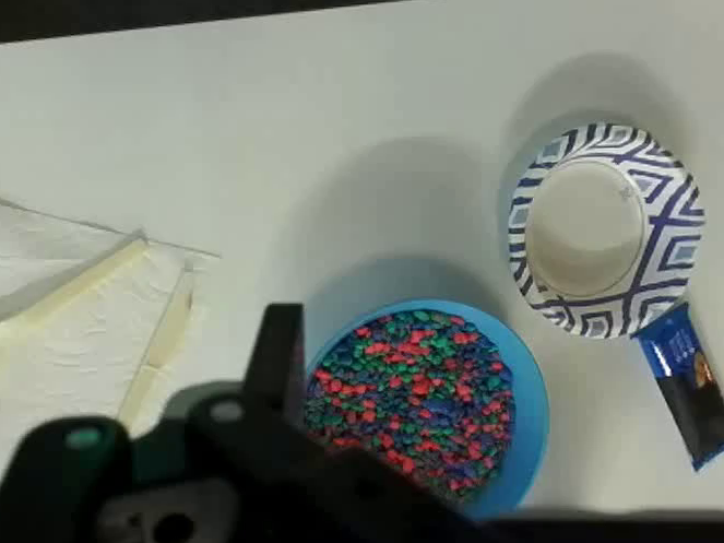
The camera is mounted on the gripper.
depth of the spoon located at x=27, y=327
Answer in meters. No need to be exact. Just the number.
0.49

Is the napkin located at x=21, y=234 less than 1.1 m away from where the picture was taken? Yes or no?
Yes.

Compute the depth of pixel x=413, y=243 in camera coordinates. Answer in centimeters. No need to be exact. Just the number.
56

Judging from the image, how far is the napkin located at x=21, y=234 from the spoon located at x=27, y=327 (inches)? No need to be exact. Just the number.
2

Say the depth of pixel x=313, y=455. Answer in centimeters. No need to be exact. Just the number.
10

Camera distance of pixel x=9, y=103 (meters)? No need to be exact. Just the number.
0.48

